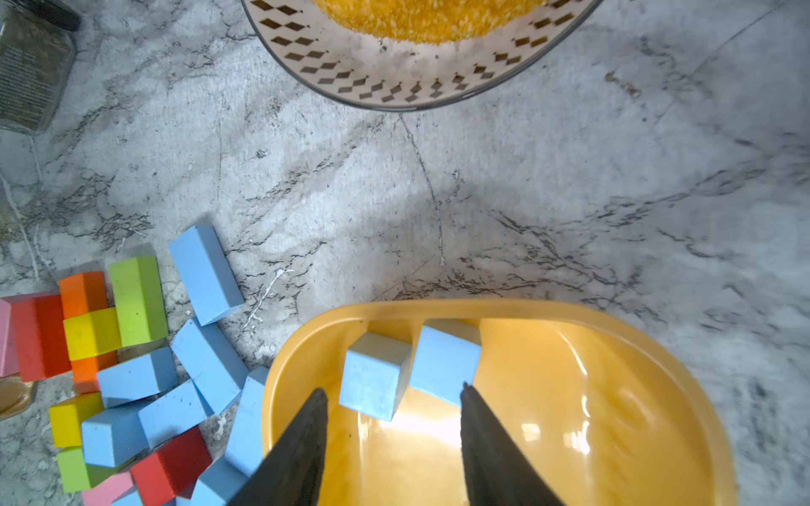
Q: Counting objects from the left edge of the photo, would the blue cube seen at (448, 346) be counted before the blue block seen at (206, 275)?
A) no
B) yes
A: A
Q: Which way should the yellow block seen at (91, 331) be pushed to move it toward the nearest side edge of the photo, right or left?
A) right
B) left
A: B
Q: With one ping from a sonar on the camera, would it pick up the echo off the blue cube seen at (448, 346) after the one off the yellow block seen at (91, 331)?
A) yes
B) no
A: B
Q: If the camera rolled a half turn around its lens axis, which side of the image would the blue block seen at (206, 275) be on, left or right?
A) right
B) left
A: A
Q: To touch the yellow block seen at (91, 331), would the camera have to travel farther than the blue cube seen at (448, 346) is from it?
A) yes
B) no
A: A
